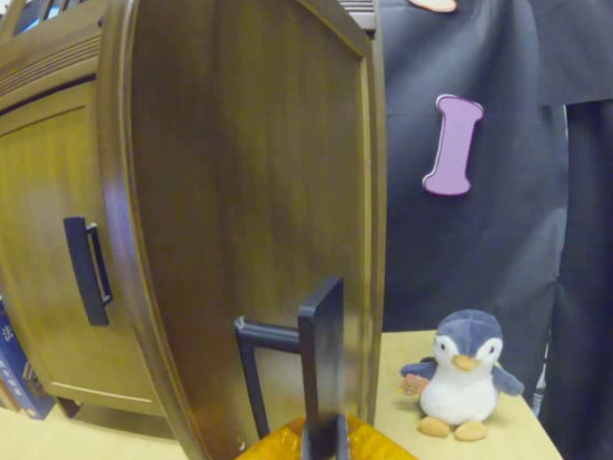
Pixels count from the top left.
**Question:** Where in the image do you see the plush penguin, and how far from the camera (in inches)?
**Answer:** (x=462, y=374), 10.9 inches

